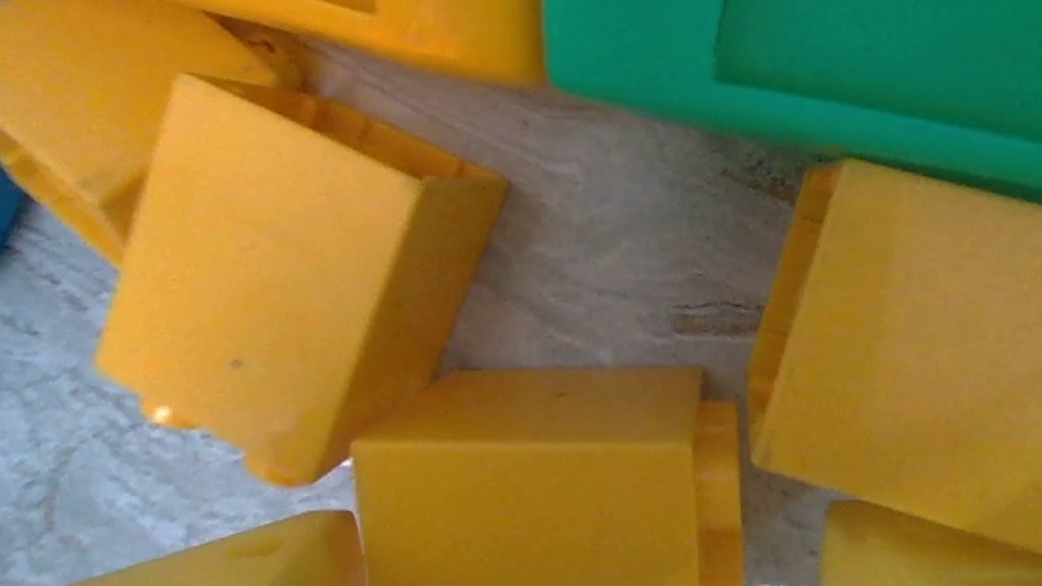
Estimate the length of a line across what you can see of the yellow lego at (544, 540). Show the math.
Physical size ≈ 4.2 cm
Opposite edges: (363, 543), (740, 537)
Apparent size = √((740 − 363)² + (543 − 537)²) = 377 px
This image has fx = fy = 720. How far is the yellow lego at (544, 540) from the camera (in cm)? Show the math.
Distance from the camera = focal length × physical size / apparent size = 720 × 4.2 / 377 = 8.0 cm
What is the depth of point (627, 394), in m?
0.092
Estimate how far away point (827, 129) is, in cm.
6.4
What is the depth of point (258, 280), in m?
0.080
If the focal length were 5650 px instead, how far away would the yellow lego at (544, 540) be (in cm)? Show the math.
Distance from the camera = focal length × physical size / apparent size = 5650 × 4.2 / 377 = 62.9 cm
